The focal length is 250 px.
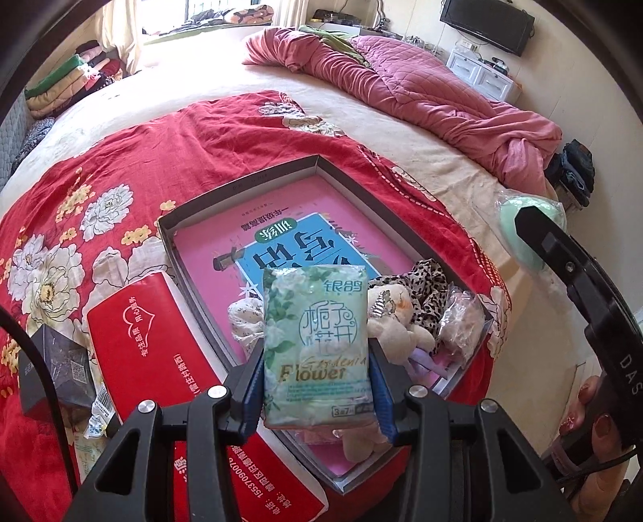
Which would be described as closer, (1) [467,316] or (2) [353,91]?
(1) [467,316]

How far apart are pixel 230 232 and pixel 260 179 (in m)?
0.080

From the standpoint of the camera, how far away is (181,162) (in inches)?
12.31

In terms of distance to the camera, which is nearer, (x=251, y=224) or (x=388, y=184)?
(x=251, y=224)

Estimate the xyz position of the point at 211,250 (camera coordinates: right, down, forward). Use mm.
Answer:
(-110, -32, 237)

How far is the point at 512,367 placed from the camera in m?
0.632

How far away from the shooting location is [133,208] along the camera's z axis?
257mm

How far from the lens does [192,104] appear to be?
409 millimetres

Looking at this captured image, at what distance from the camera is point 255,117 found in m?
0.384

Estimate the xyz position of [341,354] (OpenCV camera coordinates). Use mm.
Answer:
(9, 29, 95)

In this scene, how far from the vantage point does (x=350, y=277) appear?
0.377 feet

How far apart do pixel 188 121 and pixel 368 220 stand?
0.428 meters

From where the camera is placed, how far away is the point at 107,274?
0.200 meters

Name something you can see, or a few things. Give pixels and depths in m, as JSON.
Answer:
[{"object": "grey tray", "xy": [240, 185], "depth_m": 0.264}, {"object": "red floral blanket", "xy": [133, 160], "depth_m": 0.310}, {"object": "green tissue pack", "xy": [318, 345], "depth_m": 0.097}]

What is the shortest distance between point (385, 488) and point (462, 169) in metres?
0.566

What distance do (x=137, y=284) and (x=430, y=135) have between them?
2.132 feet

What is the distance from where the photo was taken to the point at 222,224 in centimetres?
25.4
